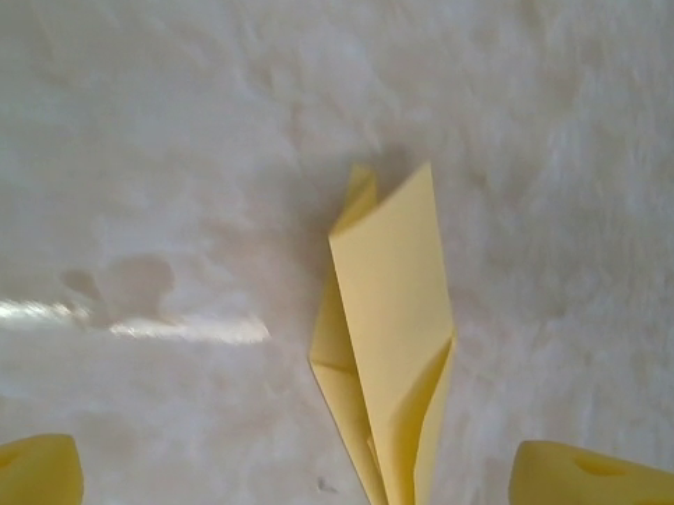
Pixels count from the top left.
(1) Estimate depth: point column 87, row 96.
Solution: about 18.6 cm
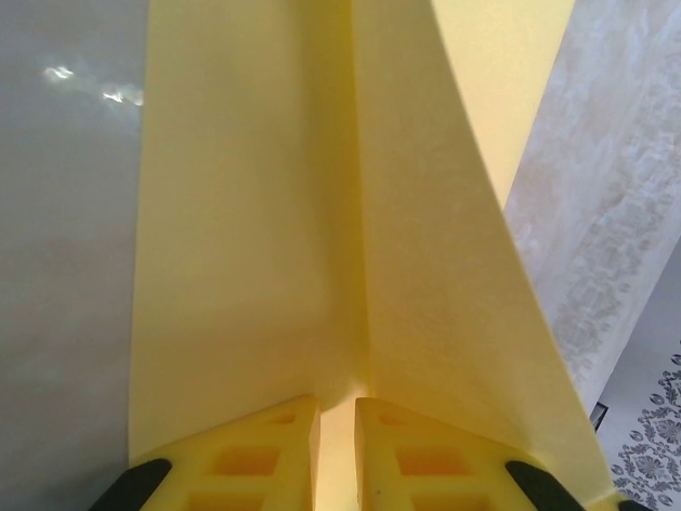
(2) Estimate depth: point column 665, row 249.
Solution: about 37.7 cm
